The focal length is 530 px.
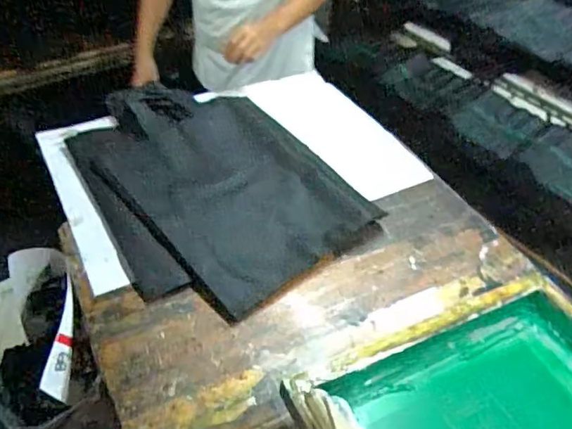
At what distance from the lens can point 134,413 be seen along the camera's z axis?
2.373ft

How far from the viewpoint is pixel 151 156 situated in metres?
1.077

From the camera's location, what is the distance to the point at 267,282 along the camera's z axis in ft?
2.986

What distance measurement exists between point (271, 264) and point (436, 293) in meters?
0.292

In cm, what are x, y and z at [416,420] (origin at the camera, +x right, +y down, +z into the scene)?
(17.8, 28.1, 72.5)

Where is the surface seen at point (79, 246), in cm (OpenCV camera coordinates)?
(-35.9, 5.5, 92.3)

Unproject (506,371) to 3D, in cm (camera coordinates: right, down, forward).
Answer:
(33.2, 23.6, 79.9)

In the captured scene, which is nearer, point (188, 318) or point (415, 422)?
point (415, 422)

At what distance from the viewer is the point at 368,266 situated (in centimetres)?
95.9

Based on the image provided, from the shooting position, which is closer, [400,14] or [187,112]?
[187,112]

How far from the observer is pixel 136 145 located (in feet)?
3.604

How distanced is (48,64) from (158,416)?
1.276 metres

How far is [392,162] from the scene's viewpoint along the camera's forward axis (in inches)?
57.97

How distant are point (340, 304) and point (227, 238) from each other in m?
0.235

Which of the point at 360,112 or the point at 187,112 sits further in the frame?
the point at 360,112

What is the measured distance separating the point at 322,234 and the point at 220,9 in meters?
0.771

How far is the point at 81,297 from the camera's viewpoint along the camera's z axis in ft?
2.791

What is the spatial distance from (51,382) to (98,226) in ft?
0.926

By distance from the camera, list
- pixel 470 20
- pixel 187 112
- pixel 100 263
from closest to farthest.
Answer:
1. pixel 100 263
2. pixel 187 112
3. pixel 470 20

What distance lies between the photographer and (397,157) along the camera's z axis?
146.2cm

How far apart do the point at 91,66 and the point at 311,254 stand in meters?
1.099

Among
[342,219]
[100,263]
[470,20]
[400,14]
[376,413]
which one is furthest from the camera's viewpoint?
[400,14]

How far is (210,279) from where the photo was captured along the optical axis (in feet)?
2.939
